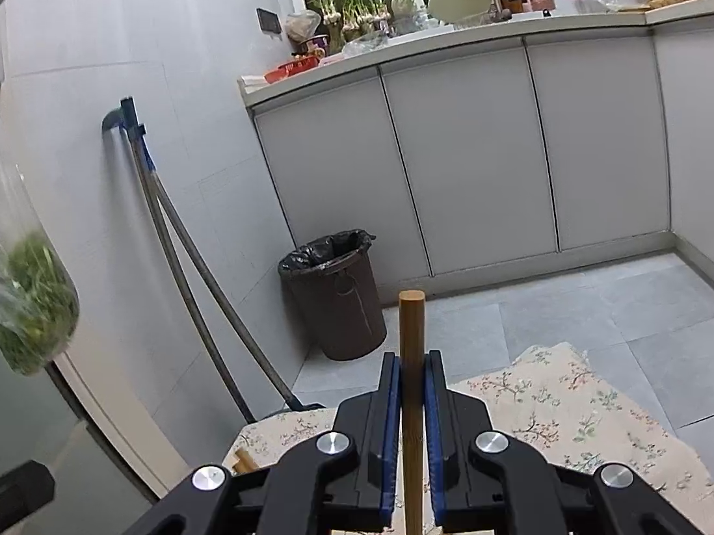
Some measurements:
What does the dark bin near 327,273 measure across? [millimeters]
222 mm
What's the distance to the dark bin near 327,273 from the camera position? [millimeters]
980 mm
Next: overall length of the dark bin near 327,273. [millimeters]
364 mm
